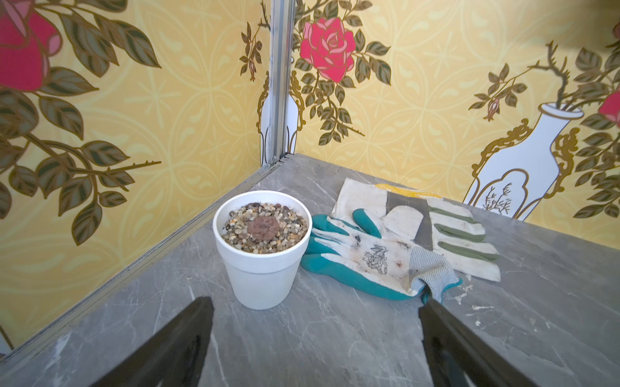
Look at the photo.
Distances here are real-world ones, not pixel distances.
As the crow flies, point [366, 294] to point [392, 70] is 40.4 centimeters.
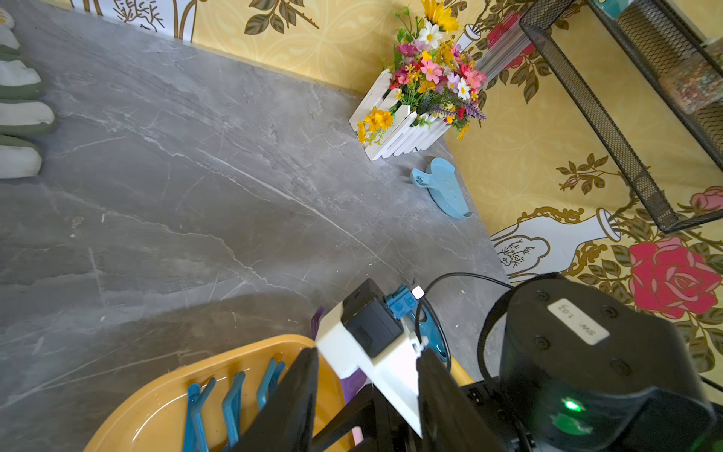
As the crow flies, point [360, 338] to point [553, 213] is 60.9 centimeters.
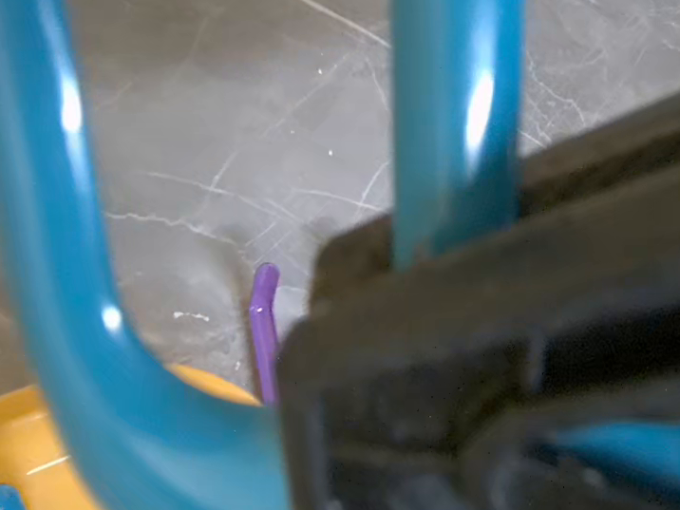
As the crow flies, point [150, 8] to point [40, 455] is 15.7 centimeters.
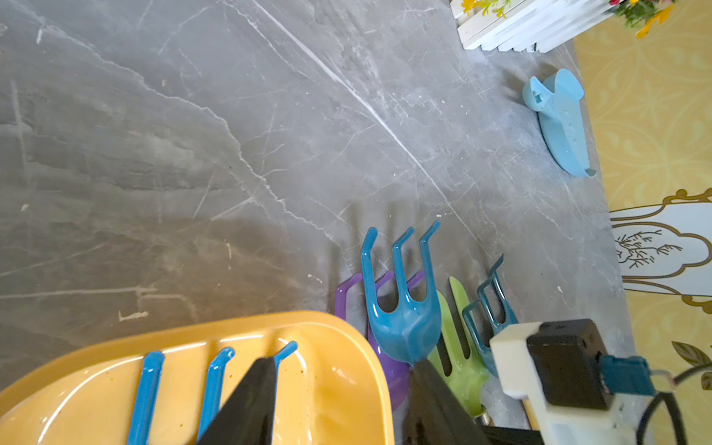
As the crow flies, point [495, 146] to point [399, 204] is 16.9 centimeters.
